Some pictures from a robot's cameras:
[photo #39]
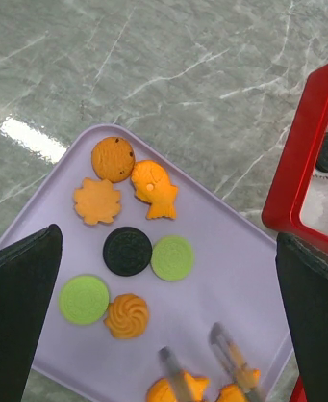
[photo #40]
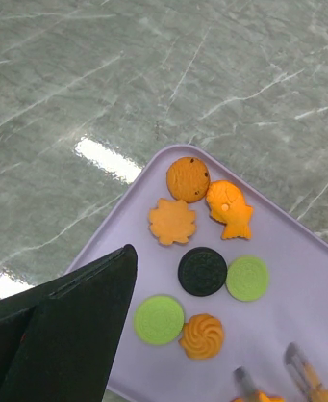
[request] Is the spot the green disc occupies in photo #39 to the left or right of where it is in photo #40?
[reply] left
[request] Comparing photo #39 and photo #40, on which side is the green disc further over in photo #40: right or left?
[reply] right
